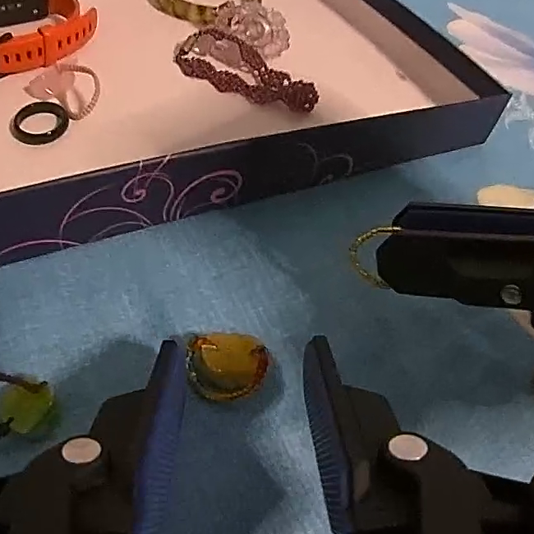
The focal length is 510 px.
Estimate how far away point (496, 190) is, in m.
0.214
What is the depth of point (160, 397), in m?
0.094
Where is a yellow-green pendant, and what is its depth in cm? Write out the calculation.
Position in the image: (227, 364)
Edge pixels: (228, 333), (228, 400)
Size in pixels = 400 - 333 = 67 px
Actual size ≈ 1.8 cm
Distance from the camera = focal length × actual size / size in pixels = 510 × 1.8 / 67 = 13.7 cm
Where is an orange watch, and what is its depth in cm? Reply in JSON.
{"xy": [21, 1], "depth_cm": 22.4}
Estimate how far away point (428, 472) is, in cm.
6.9
